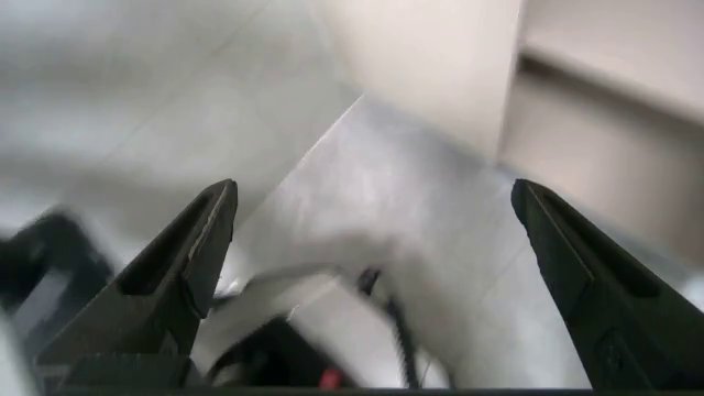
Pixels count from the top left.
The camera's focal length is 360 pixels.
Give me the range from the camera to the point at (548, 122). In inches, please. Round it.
23 in.

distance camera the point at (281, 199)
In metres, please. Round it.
0.94 m.

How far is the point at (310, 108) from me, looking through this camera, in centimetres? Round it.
88 cm.

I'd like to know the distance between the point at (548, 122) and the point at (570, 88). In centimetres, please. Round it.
6 cm.

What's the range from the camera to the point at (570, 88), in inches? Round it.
23 in.

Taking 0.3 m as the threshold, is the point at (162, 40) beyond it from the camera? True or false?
True.

